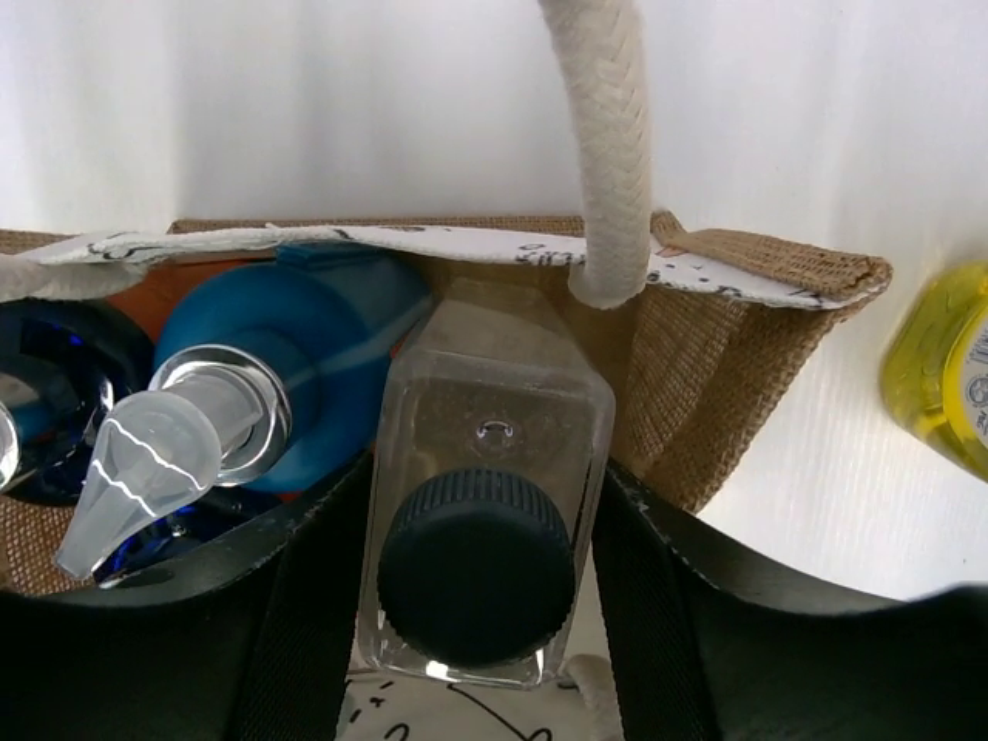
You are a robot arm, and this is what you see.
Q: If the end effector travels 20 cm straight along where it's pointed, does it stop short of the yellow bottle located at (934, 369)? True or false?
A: false
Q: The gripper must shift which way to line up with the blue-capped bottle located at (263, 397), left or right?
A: left
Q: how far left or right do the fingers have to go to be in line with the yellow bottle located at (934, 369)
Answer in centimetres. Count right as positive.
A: +18.7
